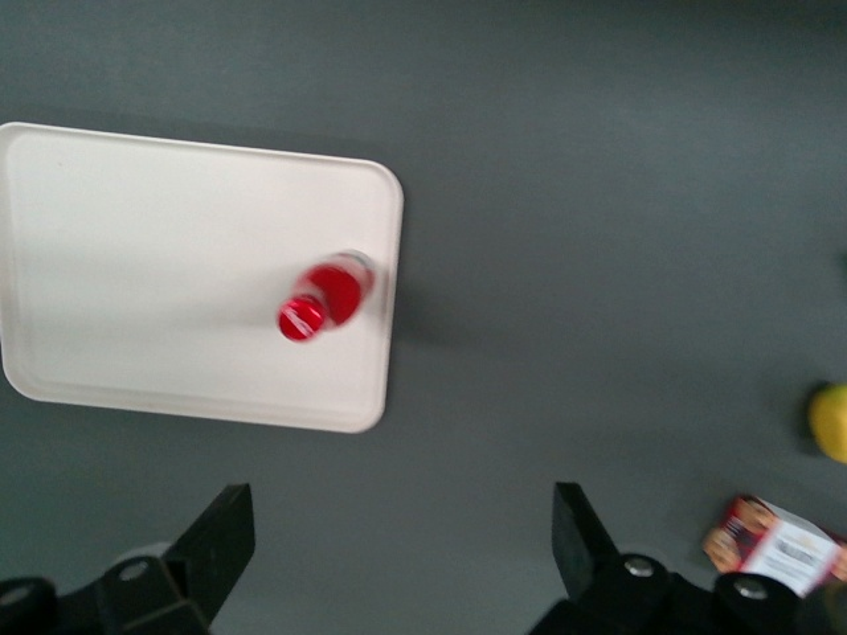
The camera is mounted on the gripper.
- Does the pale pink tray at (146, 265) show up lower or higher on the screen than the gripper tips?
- higher
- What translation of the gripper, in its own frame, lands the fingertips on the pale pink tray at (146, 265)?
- 10.3 inches to the left / 2.4 inches up / 13.2 inches forward
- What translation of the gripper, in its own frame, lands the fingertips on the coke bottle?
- 2.3 inches to the left / 1.6 inches up / 7.1 inches forward
